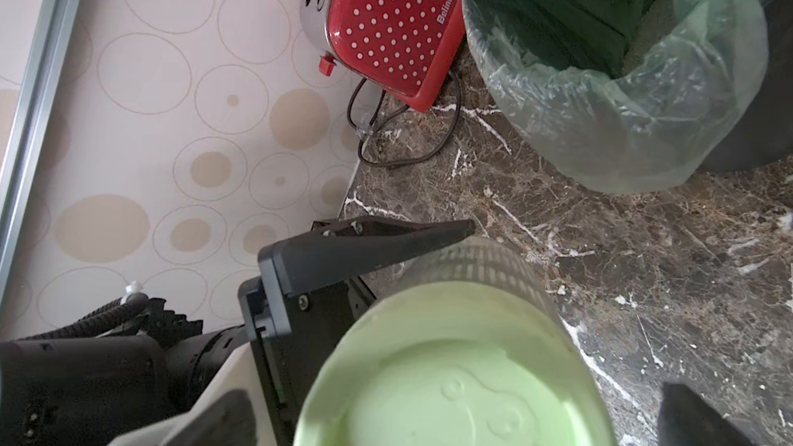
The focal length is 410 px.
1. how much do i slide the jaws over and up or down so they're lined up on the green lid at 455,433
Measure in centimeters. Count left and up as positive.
[+0.0, -0.4]
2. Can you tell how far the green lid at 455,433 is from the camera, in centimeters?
9.4
